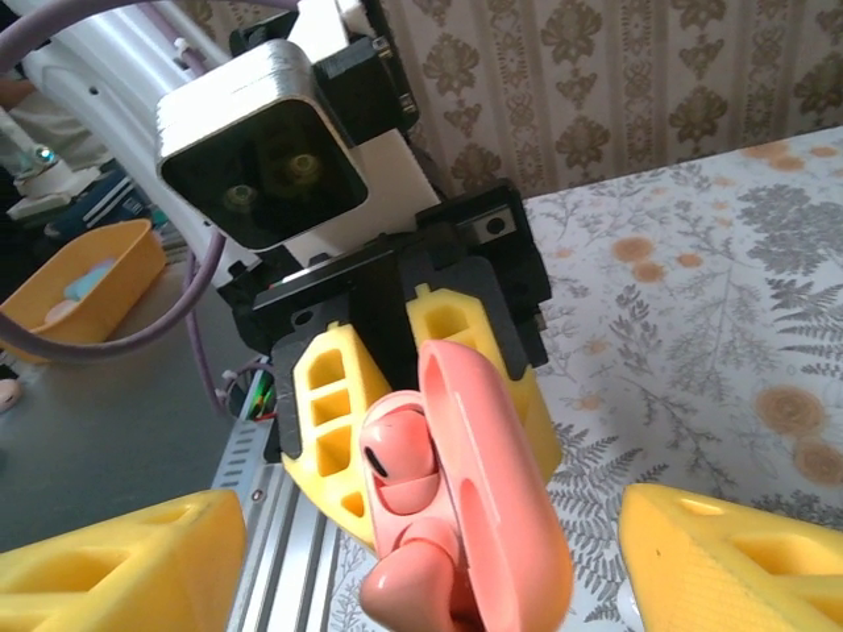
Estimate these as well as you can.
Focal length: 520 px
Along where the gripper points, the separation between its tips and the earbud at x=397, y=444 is 1.7 centimetres.
